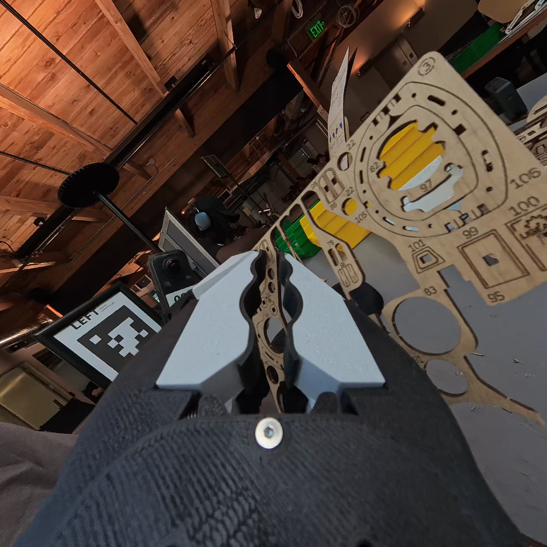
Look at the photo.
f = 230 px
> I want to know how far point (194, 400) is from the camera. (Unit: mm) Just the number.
61
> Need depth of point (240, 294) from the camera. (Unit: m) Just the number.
0.098
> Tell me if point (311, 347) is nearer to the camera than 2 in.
no
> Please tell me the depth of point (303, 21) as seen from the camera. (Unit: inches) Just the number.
173.3
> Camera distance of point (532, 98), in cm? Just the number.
39.6
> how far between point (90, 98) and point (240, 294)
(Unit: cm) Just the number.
410.2
